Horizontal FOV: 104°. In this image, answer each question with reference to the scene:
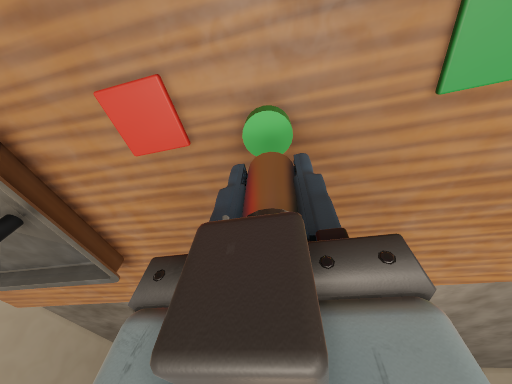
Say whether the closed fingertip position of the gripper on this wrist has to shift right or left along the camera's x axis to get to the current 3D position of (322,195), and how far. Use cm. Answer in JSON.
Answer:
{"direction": "right", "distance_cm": 2.2}

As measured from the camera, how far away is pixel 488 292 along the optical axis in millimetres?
2029

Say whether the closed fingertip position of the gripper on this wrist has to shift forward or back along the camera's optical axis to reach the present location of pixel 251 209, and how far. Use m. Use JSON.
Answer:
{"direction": "back", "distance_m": 0.054}

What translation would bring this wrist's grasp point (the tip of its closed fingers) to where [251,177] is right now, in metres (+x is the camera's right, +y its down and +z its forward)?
(-0.015, 0.005, -0.026)

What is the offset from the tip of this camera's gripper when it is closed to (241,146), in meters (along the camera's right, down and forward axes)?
(-0.031, -0.043, 0.097)

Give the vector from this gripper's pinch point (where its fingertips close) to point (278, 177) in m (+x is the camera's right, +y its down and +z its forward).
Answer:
(0.001, 0.005, -0.037)

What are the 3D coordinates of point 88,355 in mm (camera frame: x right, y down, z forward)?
(-2853, 2785, 3421)

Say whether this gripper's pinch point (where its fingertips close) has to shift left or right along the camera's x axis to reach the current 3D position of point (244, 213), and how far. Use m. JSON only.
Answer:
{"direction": "left", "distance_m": 0.018}

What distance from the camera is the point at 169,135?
0.791 feet

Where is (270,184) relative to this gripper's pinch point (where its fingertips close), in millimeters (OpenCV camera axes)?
(-4, 10, -43)

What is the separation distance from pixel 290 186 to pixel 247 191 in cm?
2.6

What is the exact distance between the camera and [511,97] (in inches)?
8.04

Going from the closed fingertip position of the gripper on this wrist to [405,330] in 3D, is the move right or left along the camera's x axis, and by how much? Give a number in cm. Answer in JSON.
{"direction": "right", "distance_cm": 2.2}

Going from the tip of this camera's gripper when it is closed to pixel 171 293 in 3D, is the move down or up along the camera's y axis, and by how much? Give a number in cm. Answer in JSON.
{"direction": "down", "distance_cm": 4.9}

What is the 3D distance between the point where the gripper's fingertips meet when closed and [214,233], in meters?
0.107

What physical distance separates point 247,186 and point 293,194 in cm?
3.1

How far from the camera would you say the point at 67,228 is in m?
0.327

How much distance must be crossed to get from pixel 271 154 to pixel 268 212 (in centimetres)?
5.6

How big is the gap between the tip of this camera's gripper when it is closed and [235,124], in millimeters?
109

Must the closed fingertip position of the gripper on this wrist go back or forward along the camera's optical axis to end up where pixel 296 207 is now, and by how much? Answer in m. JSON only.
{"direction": "back", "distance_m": 0.051}
